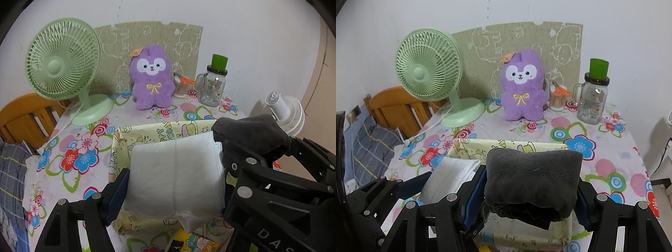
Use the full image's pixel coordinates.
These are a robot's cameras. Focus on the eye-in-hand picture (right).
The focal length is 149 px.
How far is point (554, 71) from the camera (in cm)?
46.7
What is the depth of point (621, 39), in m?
0.35
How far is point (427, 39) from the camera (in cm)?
23.5
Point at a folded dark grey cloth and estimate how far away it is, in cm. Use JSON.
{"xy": [533, 177], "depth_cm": 8.5}
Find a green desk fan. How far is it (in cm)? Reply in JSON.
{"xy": [432, 74], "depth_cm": 28.7}
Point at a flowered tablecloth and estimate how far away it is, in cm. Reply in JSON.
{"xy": [612, 158], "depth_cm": 31.1}
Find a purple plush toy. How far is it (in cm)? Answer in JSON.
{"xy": [522, 85], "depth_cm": 39.9}
